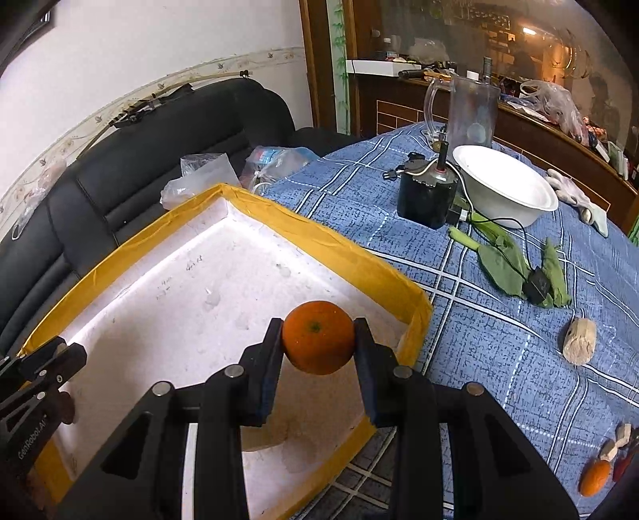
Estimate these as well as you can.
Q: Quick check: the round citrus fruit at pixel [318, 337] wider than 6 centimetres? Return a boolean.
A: false
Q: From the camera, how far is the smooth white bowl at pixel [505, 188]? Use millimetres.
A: roughly 242 millimetres
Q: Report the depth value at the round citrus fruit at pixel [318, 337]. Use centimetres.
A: roughly 10 centimetres
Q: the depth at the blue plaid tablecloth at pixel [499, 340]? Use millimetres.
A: roughly 141 millimetres
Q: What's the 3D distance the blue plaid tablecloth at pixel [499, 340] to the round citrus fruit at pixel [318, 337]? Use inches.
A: roughly 6 inches
